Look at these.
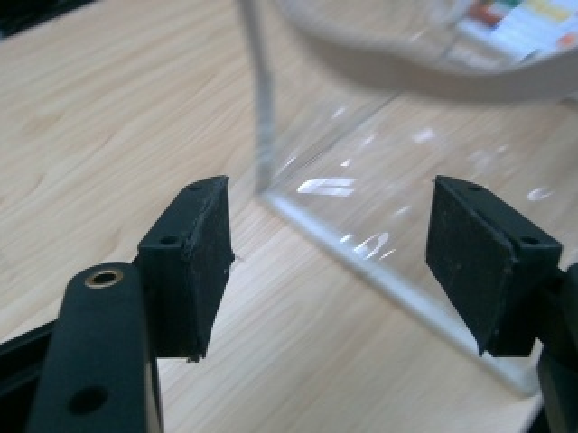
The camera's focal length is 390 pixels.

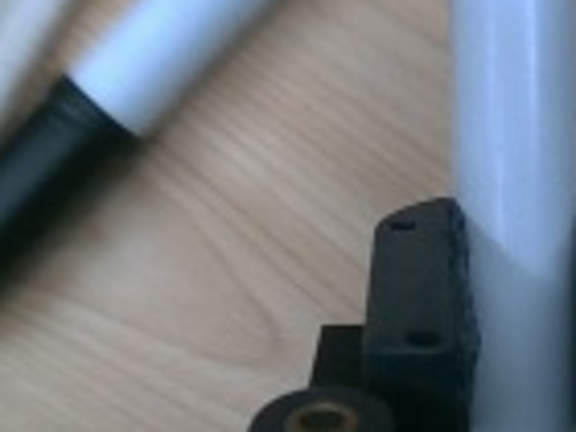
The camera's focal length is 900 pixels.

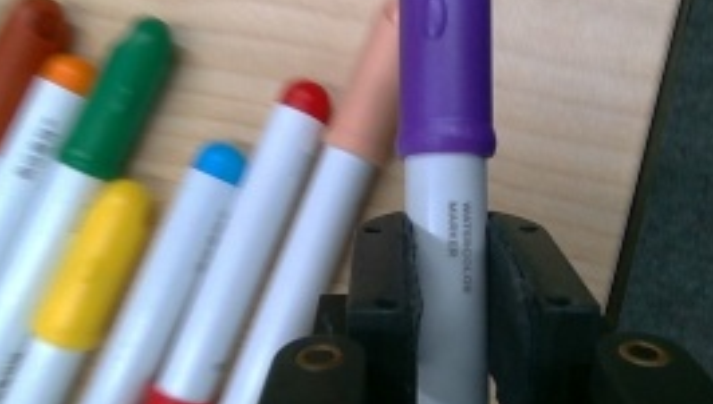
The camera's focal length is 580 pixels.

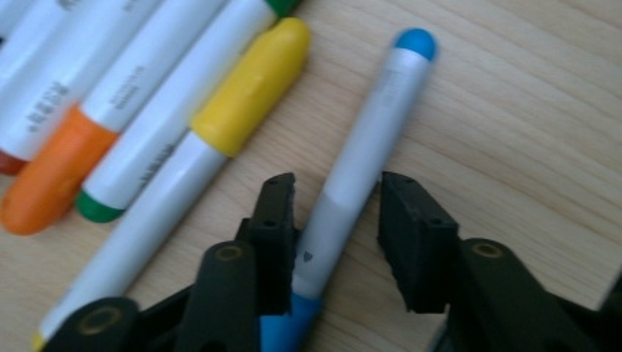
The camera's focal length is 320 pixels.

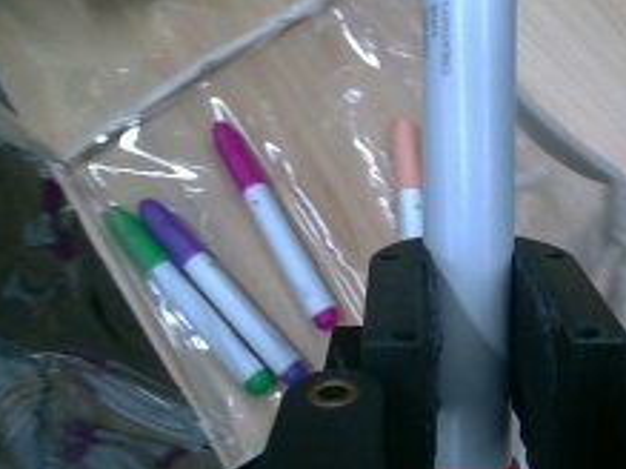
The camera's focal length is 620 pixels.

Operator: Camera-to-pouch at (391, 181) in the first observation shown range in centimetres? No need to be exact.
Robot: 30 cm
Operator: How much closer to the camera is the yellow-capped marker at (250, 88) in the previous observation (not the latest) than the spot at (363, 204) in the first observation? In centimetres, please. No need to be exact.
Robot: 19 cm
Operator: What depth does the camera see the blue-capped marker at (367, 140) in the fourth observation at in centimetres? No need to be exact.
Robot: 10 cm
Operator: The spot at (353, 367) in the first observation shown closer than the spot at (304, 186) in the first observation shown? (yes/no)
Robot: yes
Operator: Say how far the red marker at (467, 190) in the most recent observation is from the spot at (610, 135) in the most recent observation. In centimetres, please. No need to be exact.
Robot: 29 cm
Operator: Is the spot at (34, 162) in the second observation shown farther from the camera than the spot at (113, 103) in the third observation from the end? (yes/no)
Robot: no
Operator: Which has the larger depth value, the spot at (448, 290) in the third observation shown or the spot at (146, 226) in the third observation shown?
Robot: the spot at (146, 226) in the third observation shown
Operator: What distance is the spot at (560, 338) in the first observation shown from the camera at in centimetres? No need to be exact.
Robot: 7 cm
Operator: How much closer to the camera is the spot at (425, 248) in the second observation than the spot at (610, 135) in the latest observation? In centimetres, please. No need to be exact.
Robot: 25 cm
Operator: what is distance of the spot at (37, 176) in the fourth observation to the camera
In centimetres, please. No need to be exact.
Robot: 10 cm
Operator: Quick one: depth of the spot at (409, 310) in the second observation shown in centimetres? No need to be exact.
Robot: 8 cm
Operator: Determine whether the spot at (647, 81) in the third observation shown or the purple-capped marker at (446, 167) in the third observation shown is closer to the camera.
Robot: the purple-capped marker at (446, 167) in the third observation shown
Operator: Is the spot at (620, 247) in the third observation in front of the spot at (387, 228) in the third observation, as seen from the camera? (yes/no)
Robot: no
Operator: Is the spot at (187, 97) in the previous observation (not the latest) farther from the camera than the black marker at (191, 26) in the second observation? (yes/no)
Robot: no
